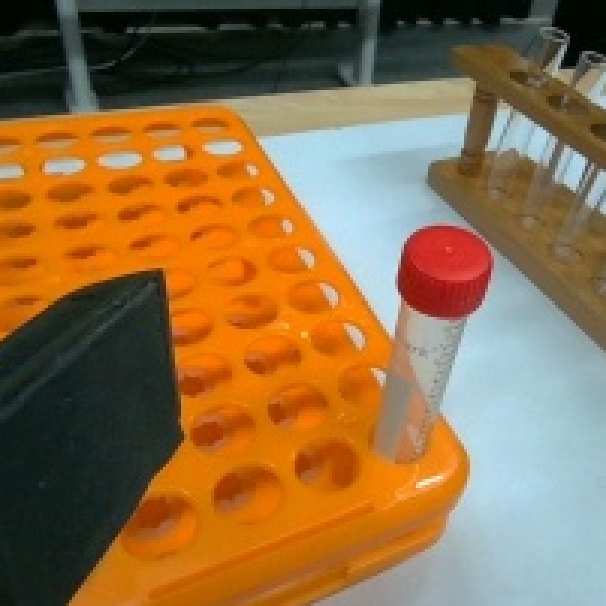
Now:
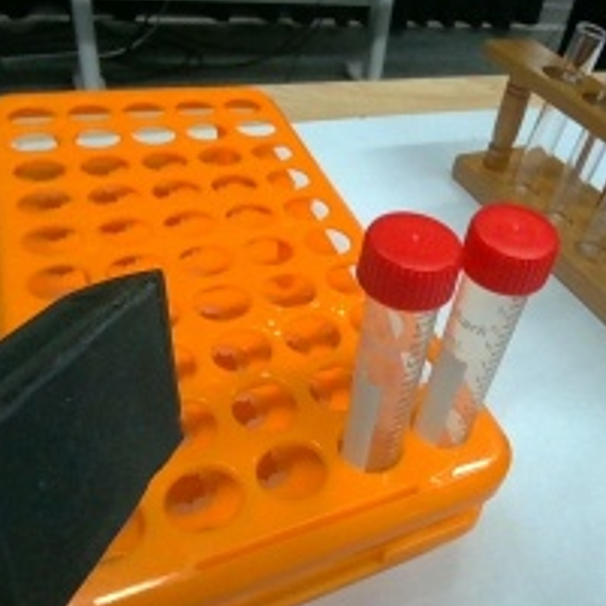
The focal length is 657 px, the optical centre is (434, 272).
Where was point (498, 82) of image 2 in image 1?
[471, 87]
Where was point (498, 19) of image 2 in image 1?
[489, 15]
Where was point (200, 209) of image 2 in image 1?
[165, 232]
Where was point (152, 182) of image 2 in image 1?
[117, 207]
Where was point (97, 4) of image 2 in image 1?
[85, 18]
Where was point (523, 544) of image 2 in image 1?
[492, 552]
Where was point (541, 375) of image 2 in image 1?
[513, 381]
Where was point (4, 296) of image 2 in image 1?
out of view
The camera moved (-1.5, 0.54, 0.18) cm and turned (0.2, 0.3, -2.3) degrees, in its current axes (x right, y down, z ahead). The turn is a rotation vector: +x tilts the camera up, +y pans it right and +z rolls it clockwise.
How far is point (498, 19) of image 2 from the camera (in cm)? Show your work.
Same point in image 1: (489, 15)
Lens distortion: small
Without the rotation = (489, 15) rotated by (-0.2, -0.3, 2.3) degrees = (496, 20)
Shift in x = 496 - 498 = -2 px, too small to triangulate
Depth by eye ≈ 262.8 cm
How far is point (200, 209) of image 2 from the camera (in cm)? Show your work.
Same point in image 1: (165, 232)
Lens distortion: small
Without the rotation = (165, 232) rotated by (-0.2, -0.3, 2.3) degrees = (163, 223)
Shift in x = 163 - 200 = -37 px
Pixels from centre = 163 - 434 = -271 px
Depth = (focal length × move right - pixels from centre × move ahead) / shift = (657 × (-1.5) - (-271) × 0.18) / (-37) = (-985.5 - (-48.78)) / (-37) = -936.72 / (-37) = 25.3 cm
